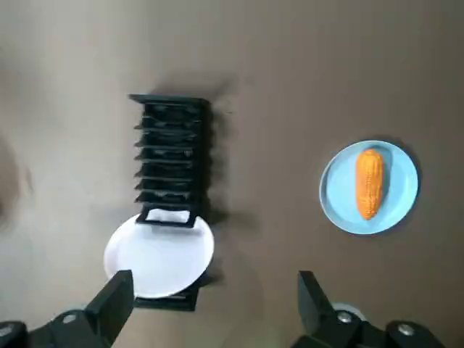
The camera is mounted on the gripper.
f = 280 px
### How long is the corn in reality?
approx. 13.5 cm

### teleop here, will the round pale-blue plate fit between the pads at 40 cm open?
yep

